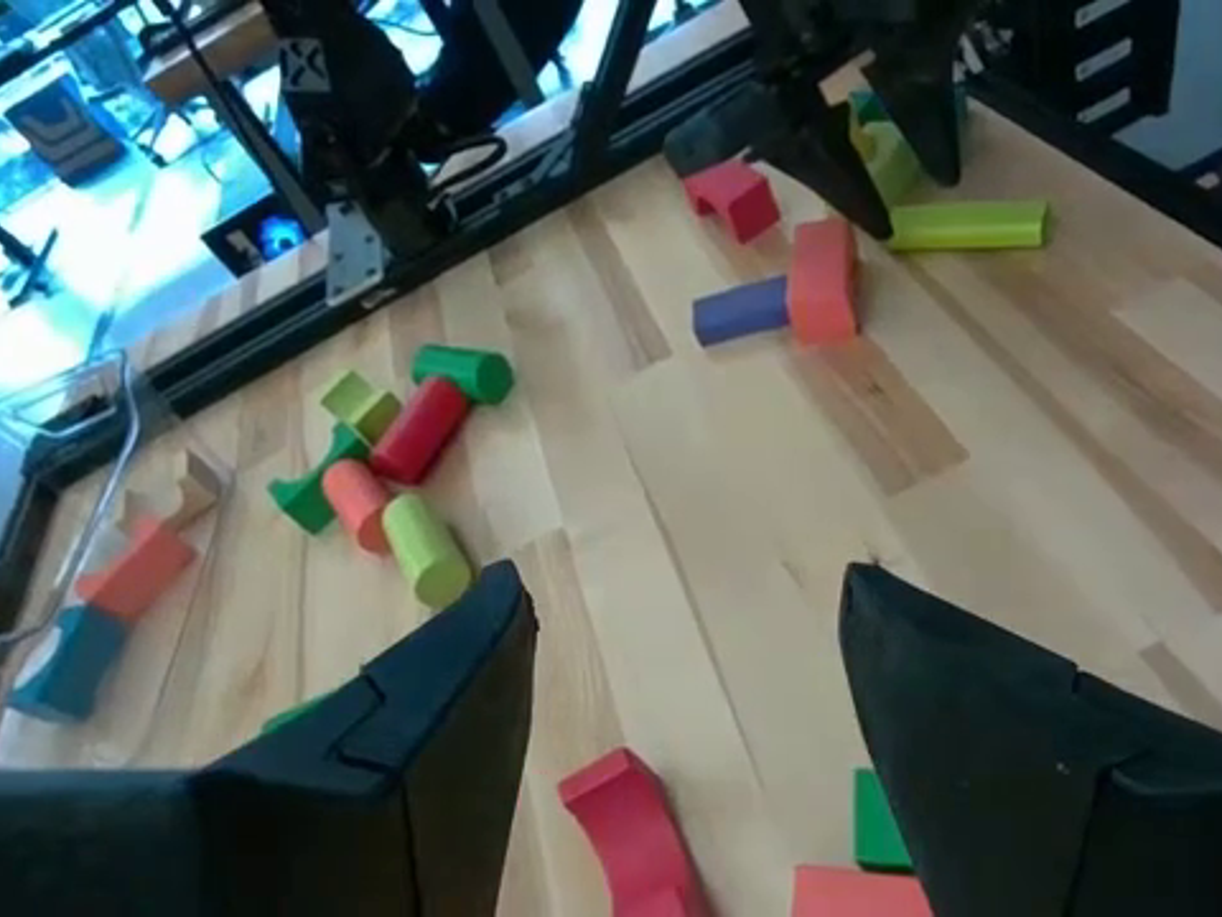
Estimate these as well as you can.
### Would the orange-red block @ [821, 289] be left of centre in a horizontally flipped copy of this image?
Yes

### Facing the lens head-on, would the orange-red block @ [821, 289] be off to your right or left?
Left

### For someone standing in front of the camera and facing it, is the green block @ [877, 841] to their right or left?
Left

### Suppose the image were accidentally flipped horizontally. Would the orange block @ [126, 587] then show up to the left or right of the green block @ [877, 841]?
Right

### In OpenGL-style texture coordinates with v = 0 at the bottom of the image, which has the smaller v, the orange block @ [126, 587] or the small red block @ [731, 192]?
The orange block

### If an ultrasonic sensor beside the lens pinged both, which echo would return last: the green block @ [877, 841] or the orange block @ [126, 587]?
The orange block

